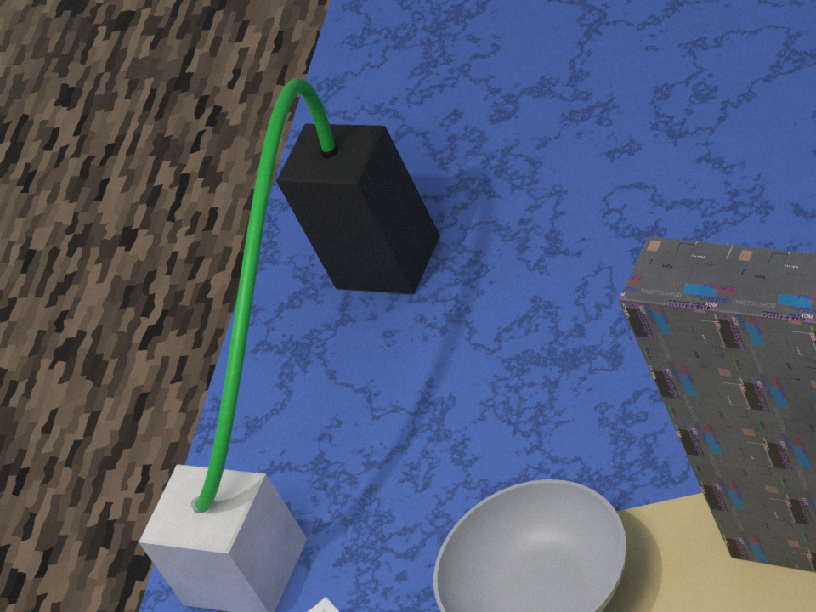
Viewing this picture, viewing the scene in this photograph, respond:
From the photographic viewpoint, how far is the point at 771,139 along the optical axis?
2065 millimetres

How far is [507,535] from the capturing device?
6.137 feet

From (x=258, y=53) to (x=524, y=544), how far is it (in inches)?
77.11

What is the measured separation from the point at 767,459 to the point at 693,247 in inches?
6.55

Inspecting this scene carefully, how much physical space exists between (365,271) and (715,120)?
0.318m

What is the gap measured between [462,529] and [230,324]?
0.372 m

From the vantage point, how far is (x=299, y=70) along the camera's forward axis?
3.664 meters

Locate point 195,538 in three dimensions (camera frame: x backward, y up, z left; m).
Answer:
(-1.873, -0.173, 0.158)

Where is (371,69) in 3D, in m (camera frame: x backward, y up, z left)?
(-2.299, 0.216, 0.034)

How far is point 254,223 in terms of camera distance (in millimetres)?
1847

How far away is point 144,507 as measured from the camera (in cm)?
319.9

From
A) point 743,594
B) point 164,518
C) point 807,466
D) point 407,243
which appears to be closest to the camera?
point 807,466

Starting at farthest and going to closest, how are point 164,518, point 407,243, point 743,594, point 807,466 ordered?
point 407,243 > point 164,518 > point 743,594 > point 807,466

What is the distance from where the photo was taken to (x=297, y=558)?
6.373ft

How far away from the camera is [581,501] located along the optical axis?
1848mm

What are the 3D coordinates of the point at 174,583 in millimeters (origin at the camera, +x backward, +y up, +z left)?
(-1927, -212, 179)

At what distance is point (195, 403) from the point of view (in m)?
3.290

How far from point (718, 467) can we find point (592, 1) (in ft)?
2.183

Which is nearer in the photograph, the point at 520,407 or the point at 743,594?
the point at 743,594

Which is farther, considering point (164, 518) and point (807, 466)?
point (164, 518)

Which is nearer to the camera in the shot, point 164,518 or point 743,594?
point 743,594

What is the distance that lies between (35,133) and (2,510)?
726 millimetres

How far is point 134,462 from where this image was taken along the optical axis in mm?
3257
